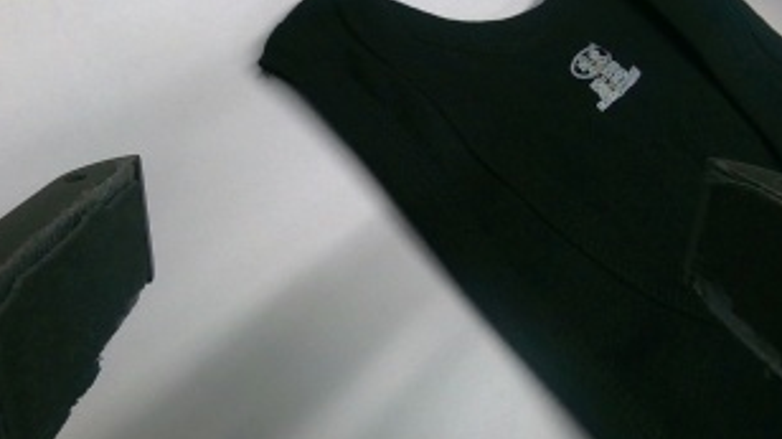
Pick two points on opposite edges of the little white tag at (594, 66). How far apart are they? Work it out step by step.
Real size ≈ 2.4 cm
Endpoints: (578, 50), (623, 95)
Size in the image = √((623 - 578)² + (95 - 50)²) = 64 px
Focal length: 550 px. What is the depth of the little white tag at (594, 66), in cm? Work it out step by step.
Depth = focal length · real size / size in the image = 550 · 2.4 / 64 = 20.6 cm
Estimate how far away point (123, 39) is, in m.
0.171
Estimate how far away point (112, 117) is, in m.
0.157
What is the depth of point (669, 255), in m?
0.180
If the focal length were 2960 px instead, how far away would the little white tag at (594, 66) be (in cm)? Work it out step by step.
Depth = focal length · real size / size in the image = 2960 · 2.4 / 64 = 111.0 cm
